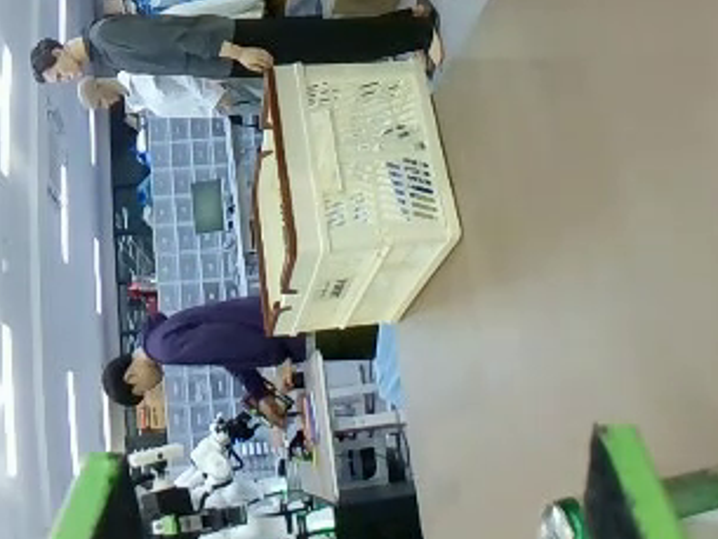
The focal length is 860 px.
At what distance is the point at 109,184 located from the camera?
5166 millimetres

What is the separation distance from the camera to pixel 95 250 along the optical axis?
5.158 metres

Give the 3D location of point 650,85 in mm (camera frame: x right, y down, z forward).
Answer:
(231, -139, 633)

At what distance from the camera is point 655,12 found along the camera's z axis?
0.606m

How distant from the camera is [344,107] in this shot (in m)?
0.951

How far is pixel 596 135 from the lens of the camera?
2.435 ft

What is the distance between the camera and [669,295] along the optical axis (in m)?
0.642

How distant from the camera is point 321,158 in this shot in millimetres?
912

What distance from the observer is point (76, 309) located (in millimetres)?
5074

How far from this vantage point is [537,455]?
37.62 inches
